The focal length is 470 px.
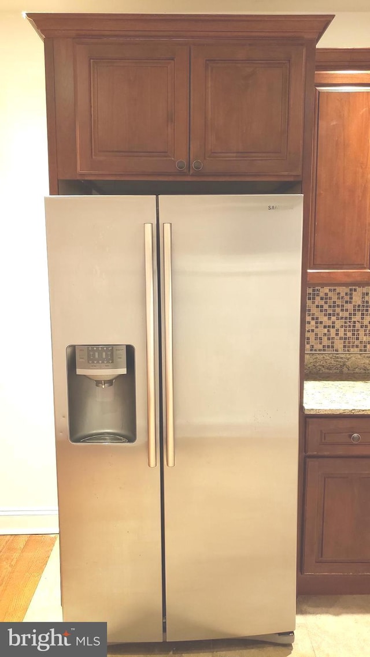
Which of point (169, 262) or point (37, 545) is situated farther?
point (37, 545)

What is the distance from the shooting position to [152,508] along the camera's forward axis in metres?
1.83

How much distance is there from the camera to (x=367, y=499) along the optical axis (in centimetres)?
206

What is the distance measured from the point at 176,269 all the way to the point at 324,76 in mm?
1248

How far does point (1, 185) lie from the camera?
8.14 feet

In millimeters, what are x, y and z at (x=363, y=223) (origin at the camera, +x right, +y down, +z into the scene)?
(860, -509, 2246)

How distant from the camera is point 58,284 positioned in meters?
1.73

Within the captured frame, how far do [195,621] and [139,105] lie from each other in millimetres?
2043

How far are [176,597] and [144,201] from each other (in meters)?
1.56

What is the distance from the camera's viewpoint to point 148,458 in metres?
1.79

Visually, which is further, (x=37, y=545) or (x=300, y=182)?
(x=37, y=545)

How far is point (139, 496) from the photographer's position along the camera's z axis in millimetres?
1826

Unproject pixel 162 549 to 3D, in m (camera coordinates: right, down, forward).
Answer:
(-0.09, 0.89, 1.86)

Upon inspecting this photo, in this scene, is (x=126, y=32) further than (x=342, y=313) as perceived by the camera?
No

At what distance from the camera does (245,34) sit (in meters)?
1.72

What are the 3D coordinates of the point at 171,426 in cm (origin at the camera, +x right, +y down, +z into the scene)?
(-5, 37, 176)

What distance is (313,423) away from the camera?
6.65ft

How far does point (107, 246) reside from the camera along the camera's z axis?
171 cm

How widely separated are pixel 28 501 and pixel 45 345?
0.93m

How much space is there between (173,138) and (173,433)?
1.13 metres

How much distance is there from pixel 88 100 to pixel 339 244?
130 centimetres
